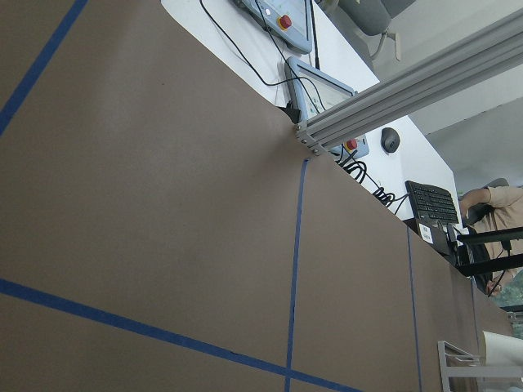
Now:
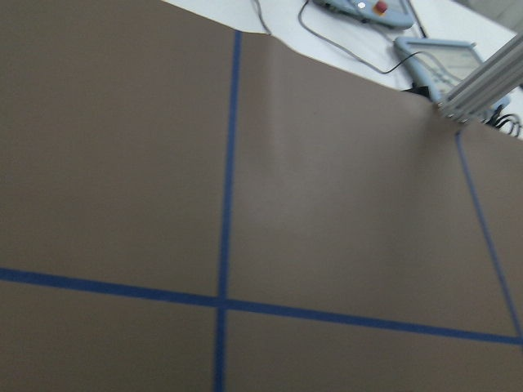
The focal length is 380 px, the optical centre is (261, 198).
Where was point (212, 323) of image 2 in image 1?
out of view
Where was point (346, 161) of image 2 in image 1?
[189, 148]
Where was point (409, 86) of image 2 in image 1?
[285, 105]
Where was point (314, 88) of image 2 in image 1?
[180, 62]
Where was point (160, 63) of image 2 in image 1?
out of view
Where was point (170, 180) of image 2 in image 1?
out of view
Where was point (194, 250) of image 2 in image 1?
out of view
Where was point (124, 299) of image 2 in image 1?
out of view
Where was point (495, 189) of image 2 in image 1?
[329, 222]
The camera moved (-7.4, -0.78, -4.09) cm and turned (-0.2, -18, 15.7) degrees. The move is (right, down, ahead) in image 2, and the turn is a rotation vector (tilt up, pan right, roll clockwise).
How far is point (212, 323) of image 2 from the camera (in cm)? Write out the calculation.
Same point in image 1: out of view, so can't triangulate
Estimated depth ≈ 35.7 cm
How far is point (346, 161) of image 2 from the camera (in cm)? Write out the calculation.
Same point in image 1: (189, 148)
Lens distortion: small
Corrected for the turn = (189, 148) rotated by (0.2, 18, -15.7) degrees = (297, 152)
Parallax in x = 297 - 346 = -49 px
Pixels from centre = 297 - 261 = 36 px
Depth = (focal length * move right - pixels from centre * move ahead) / parallax = (380 * (-7.4) - 36 * (-4.09)) / (-49) = (-2812 - (-147.24)) / (-49) = -2664.76 / (-49) = 54.4 cm
